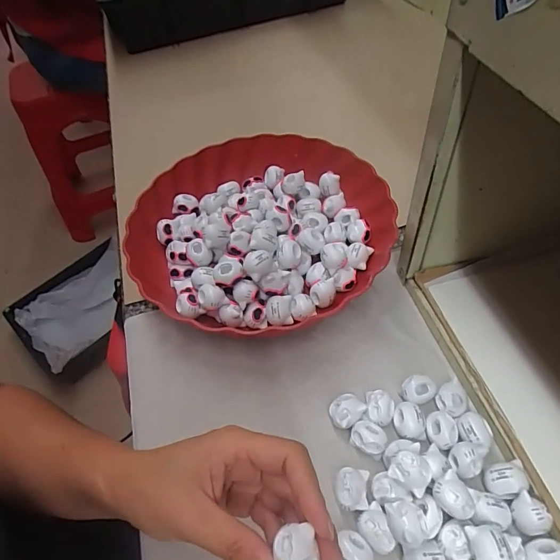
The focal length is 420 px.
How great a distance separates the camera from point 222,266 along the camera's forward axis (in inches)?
13.56

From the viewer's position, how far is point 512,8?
0.175m

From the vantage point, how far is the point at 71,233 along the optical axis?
4.706 ft

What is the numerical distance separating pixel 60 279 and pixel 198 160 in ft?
3.402

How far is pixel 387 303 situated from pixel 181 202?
0.230 m

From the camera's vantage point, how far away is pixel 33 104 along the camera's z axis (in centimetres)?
126.3

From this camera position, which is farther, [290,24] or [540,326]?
[290,24]

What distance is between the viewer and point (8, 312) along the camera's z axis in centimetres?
117.3

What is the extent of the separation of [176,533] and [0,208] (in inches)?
54.49

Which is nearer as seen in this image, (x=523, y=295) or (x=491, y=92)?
(x=491, y=92)

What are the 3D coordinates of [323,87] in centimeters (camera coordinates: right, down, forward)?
(8.5, -37.7, 81.5)

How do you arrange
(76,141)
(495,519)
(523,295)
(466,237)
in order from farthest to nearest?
1. (76,141)
2. (523,295)
3. (466,237)
4. (495,519)

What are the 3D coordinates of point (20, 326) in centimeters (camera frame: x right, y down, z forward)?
(-72.0, 12.9, 115.4)

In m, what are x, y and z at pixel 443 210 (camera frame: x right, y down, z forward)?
(0.122, -0.052, 0.310)

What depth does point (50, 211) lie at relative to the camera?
1368 millimetres

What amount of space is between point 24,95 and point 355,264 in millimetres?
1307

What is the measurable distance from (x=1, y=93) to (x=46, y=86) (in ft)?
0.411

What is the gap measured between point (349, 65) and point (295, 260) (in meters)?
0.581

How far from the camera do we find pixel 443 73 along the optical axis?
9.27 inches

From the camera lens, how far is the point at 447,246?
0.344m

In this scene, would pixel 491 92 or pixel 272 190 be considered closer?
pixel 491 92

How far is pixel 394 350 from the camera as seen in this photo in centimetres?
34.7

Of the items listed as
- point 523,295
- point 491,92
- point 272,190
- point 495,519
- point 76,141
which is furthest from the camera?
point 76,141
